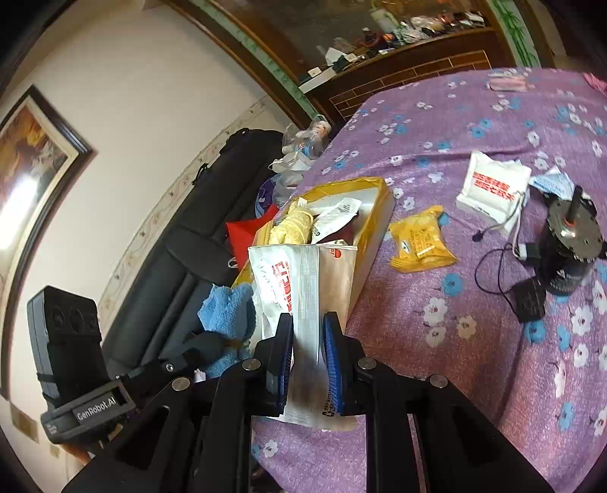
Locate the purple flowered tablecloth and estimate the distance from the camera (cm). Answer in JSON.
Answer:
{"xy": [474, 125], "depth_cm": 26.2}

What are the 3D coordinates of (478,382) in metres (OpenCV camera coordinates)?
(0.127, 0.092, 0.122)

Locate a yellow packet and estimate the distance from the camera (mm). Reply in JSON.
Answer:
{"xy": [419, 241], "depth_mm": 203}

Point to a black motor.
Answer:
(568,245)

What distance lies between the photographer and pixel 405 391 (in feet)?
0.215

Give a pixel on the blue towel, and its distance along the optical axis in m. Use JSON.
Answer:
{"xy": [228, 306], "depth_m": 0.149}

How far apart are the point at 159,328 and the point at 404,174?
126.7cm

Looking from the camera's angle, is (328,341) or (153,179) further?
(153,179)

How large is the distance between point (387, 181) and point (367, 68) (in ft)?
3.424

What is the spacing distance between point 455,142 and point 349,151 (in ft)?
0.775

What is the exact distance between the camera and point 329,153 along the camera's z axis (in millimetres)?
504

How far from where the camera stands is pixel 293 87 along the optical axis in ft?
4.274

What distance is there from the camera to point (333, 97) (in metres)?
1.158

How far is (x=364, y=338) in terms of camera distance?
21.3 cm

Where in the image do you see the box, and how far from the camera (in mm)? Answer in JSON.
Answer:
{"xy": [381, 212], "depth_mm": 263}

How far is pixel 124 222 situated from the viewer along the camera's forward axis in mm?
1015

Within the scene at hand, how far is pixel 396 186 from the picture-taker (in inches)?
12.01

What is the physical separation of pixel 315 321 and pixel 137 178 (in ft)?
4.749

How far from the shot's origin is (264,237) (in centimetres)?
33.7

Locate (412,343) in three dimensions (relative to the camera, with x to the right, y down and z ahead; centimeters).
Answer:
(9.1, 7.2, 17.9)

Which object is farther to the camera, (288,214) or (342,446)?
(288,214)

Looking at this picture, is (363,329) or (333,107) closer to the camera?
(363,329)
